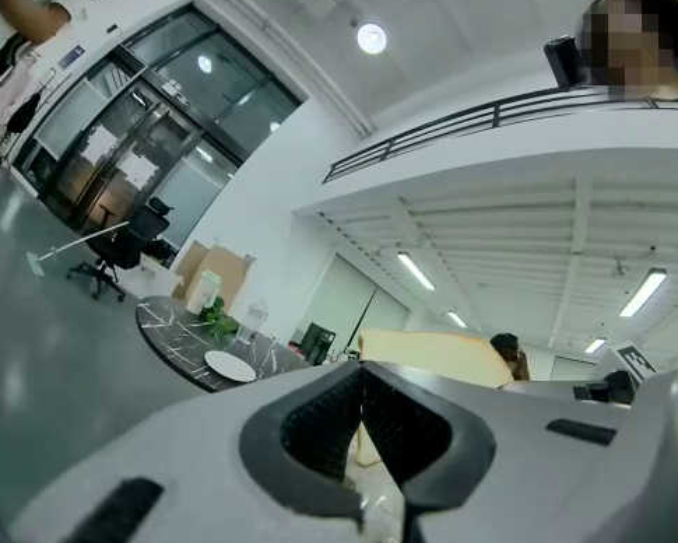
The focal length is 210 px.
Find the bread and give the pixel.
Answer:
(435, 356)

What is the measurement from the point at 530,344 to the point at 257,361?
646.7 centimetres

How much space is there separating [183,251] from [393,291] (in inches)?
187.35

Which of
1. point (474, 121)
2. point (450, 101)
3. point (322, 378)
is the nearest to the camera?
point (322, 378)

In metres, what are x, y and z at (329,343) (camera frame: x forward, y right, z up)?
(4.011, -0.200, -1.396)

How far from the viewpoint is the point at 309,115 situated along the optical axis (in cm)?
371.5

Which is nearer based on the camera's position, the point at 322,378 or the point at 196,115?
the point at 322,378

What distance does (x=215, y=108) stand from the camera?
297.2 centimetres

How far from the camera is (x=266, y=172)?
3.456 meters

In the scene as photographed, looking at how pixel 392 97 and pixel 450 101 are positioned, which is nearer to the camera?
pixel 450 101

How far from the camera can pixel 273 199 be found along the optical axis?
359.6cm

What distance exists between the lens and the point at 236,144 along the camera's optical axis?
326.7cm

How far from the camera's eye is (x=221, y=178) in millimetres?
3310

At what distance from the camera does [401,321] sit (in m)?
6.137

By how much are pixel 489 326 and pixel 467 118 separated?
5.205 meters

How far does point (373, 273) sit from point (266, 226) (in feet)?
9.115

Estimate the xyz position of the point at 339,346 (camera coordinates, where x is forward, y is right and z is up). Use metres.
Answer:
(4.928, -0.016, -1.789)

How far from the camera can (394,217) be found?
8.642 feet
